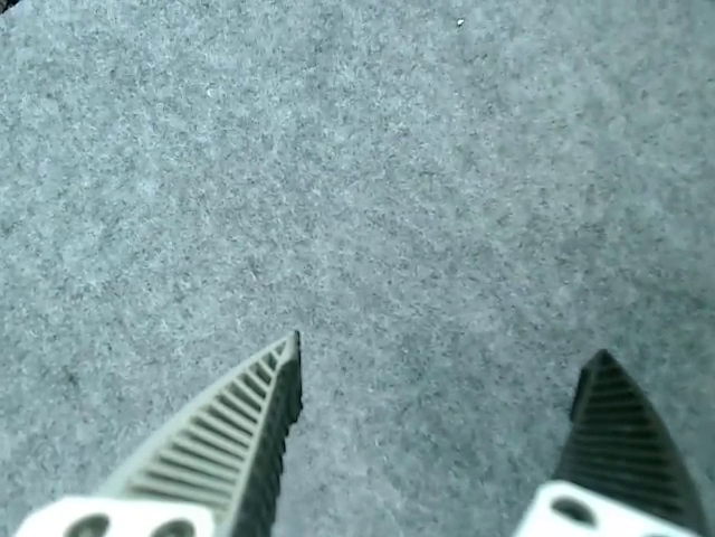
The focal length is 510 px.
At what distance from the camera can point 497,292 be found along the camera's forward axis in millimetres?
167

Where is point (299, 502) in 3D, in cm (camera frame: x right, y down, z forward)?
(-1.6, 7.8, 16.8)

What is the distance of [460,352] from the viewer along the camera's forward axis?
16.6 centimetres

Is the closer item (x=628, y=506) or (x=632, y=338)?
(x=628, y=506)

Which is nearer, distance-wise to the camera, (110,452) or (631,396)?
(631,396)

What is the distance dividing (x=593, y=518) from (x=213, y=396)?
0.068 meters

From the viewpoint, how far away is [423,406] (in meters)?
0.166

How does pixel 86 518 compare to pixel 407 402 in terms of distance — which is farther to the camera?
pixel 407 402

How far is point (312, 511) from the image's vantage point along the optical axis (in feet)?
0.548

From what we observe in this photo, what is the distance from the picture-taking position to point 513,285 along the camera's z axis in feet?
0.547

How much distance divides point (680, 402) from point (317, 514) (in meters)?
0.122

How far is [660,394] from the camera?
163 millimetres

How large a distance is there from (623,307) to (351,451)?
0.100 meters

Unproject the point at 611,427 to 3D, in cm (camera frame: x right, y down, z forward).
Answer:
(4.5, 2.8, 8.8)

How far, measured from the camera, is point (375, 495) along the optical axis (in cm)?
16.6

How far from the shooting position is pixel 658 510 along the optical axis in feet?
0.233

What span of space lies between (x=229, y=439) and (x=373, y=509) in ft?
0.305

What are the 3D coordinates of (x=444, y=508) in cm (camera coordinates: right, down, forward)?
(3.1, 7.9, 16.5)

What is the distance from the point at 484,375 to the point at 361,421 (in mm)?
43

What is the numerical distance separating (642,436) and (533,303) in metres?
0.084

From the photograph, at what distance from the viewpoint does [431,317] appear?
167 mm
